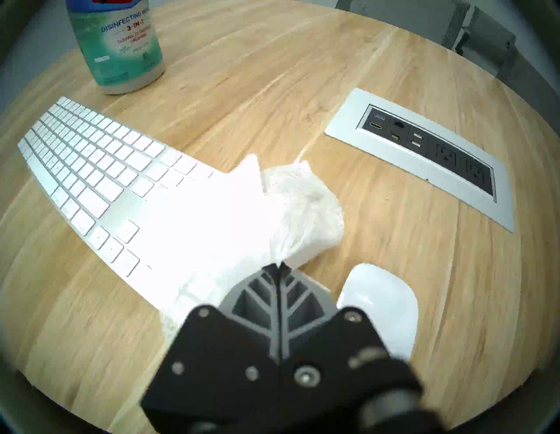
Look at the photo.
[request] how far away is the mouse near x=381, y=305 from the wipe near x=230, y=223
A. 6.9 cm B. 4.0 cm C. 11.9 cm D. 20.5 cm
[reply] C. 11.9 cm
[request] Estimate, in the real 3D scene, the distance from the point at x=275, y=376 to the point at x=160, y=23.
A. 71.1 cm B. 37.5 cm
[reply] A. 71.1 cm
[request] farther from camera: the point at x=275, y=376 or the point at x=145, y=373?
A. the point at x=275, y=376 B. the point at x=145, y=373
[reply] B. the point at x=145, y=373
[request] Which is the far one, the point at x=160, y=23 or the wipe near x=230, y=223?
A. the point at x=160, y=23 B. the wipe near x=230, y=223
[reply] A. the point at x=160, y=23
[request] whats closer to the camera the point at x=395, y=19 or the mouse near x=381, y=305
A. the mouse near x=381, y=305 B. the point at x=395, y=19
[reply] A. the mouse near x=381, y=305
